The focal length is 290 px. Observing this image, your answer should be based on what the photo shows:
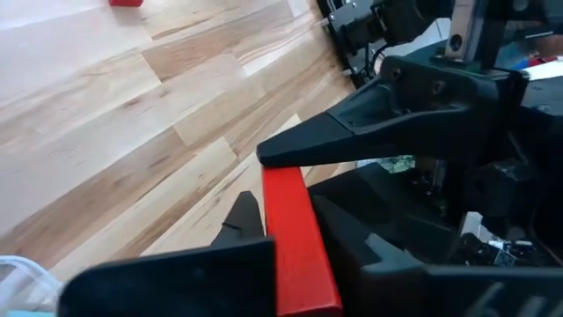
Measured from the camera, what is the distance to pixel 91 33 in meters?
0.273

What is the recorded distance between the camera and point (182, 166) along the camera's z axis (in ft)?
1.055

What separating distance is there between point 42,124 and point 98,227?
0.101 metres

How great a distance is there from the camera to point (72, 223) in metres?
0.247

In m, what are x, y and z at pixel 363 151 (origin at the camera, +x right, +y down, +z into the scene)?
(0.035, -0.004, 0.123)

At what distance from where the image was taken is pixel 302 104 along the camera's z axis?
476 mm

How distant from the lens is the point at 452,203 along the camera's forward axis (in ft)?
0.422

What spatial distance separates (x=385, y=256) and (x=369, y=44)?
565 millimetres

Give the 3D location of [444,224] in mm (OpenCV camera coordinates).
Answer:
(70, 27, 123)

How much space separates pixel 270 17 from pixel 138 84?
0.248 m

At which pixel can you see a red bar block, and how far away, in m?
[297,251], 0.081 m

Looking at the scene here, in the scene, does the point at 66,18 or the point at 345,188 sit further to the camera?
the point at 66,18

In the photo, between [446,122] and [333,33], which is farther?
[333,33]

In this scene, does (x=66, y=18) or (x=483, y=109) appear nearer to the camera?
(x=483, y=109)

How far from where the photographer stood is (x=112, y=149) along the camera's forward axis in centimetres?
27.4

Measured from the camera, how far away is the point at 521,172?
108 mm

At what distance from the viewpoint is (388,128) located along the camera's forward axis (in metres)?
0.119

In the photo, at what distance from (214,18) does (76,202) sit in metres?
0.273
